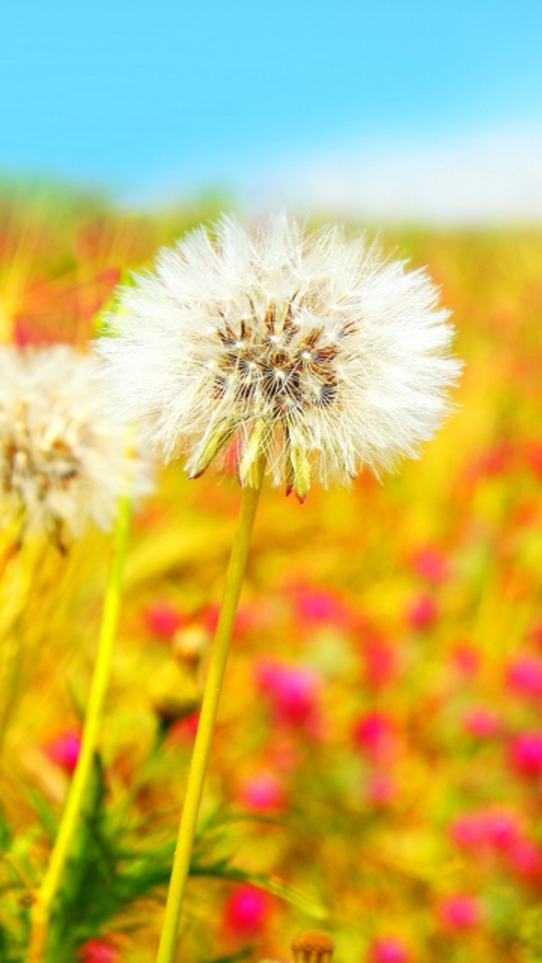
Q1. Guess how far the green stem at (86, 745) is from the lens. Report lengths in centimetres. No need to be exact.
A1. approx. 24 centimetres

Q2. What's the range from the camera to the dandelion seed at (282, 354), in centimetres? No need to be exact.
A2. approx. 20 centimetres

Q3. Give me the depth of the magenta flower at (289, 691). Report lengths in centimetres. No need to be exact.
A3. approx. 39 centimetres

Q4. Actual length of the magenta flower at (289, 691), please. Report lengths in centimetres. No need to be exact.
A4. approx. 2 centimetres

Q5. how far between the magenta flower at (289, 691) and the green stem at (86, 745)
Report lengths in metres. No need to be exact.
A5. approx. 0.15 metres

